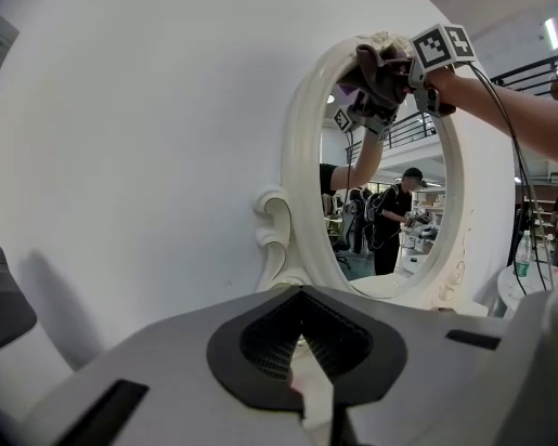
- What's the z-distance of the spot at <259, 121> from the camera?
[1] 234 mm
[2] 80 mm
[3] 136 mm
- [1]
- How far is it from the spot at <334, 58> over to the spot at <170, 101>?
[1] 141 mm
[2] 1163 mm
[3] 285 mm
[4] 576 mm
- [3]
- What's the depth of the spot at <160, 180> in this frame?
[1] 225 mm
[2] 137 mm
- [1]
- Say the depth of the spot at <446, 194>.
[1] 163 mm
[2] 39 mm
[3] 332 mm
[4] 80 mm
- [3]
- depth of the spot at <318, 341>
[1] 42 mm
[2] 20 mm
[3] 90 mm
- [3]
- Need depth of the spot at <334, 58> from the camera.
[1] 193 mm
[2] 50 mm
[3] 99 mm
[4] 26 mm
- [1]
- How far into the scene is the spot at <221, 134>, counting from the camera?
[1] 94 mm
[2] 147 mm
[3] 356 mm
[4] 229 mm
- [4]
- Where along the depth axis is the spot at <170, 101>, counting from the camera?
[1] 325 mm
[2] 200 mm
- [2]
